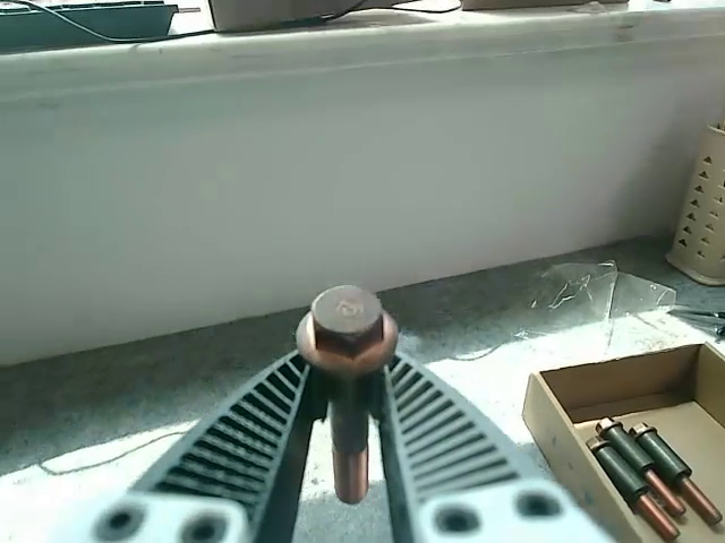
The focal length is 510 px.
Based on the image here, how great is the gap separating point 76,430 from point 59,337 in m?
0.113

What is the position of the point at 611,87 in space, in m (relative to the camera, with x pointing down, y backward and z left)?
(-0.189, -0.532, -0.258)

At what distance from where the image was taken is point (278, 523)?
0.278 feet

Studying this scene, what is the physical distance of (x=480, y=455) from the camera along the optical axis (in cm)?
8.4

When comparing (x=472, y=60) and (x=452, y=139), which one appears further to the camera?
(x=452, y=139)

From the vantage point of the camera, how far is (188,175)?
45.3cm

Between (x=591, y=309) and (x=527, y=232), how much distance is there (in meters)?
0.123

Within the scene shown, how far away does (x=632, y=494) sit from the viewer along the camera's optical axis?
339 mm

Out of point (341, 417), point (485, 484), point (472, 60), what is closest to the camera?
point (485, 484)

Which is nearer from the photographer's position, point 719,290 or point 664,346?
point 664,346

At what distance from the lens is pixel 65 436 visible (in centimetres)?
41.7

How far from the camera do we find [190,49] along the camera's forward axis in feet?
1.225

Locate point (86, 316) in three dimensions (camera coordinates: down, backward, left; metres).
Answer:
(0.044, -0.489, 0.263)

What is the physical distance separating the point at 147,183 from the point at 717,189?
21.91 inches

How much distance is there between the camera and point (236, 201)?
0.477 m

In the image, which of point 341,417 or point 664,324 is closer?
point 341,417

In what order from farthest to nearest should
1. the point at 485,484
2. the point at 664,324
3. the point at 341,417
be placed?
the point at 664,324
the point at 341,417
the point at 485,484

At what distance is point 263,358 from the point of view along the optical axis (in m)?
0.488

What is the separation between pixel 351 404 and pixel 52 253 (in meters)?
0.434

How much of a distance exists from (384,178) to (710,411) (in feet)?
1.123

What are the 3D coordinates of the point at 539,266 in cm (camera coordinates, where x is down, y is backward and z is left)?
(-0.4, -60.7, -21.1)

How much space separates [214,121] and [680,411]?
0.452 metres

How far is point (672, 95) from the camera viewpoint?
0.560 metres
